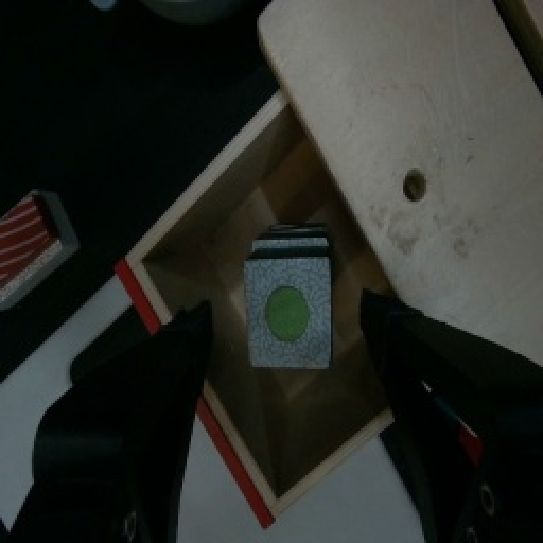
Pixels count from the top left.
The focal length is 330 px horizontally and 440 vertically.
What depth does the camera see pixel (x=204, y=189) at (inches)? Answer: Roughly 6.1 inches.
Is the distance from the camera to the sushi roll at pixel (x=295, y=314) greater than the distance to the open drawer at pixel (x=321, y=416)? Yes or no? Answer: No
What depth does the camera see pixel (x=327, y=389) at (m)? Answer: 0.208 meters, roughly.
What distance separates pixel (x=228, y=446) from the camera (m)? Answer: The depth is 0.155 meters.
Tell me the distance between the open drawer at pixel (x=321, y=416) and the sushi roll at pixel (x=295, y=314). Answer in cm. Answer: It's about 6.2 centimeters.
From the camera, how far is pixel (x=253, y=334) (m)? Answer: 0.152 meters from the camera.
